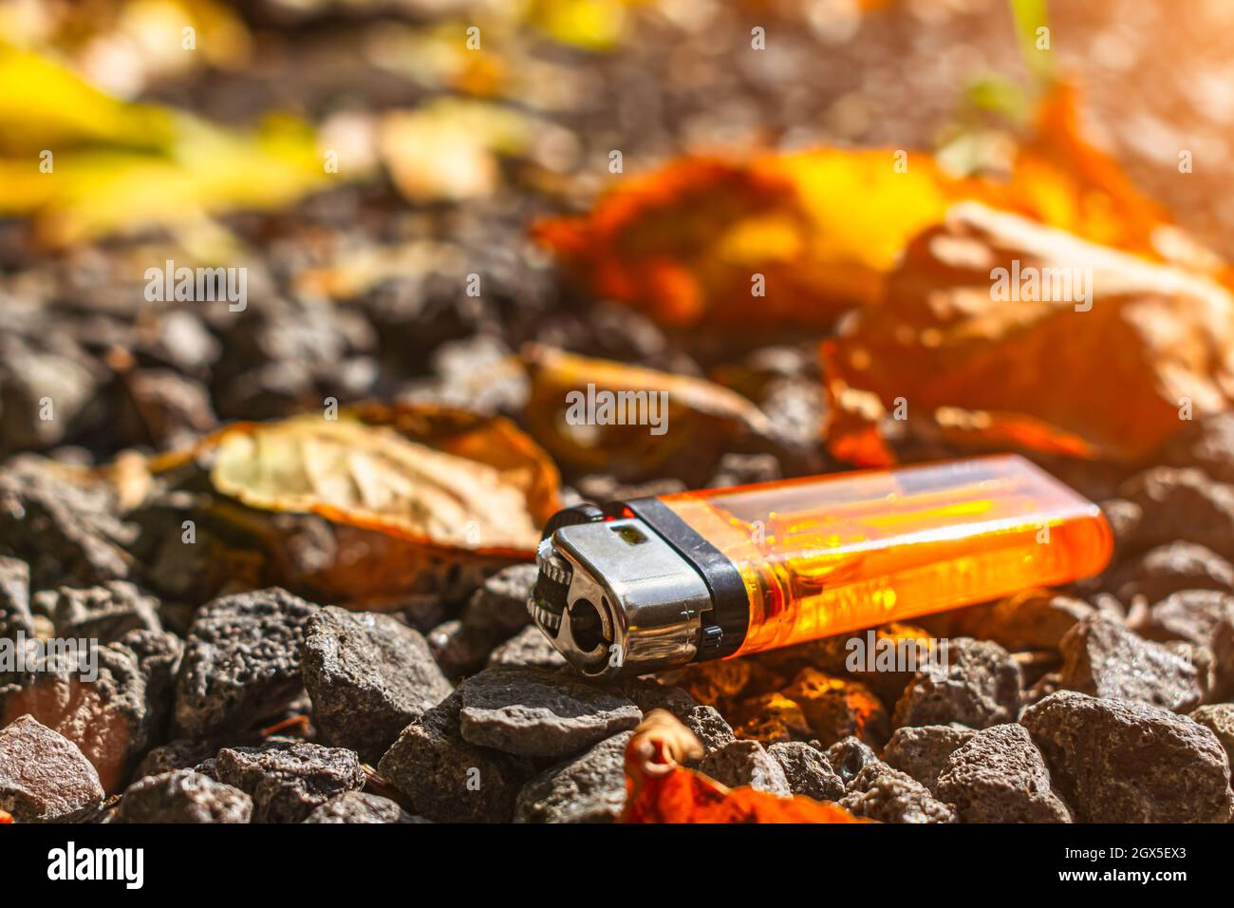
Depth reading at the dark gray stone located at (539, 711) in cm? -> I'd estimate 20.6 cm.
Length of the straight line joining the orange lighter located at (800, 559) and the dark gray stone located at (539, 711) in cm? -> roughly 3.8 cm
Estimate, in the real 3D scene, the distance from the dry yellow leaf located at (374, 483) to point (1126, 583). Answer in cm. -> Roughly 10.9 cm in a straight line.
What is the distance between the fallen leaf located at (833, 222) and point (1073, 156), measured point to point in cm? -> Estimated: 4.4 cm.
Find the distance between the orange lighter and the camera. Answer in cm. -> I'd say 21.6 cm.
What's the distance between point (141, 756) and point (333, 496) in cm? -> Around 4.5 cm, point to point.
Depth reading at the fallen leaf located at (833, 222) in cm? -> 30.5 cm from the camera.
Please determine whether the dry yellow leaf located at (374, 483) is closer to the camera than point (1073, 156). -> Yes
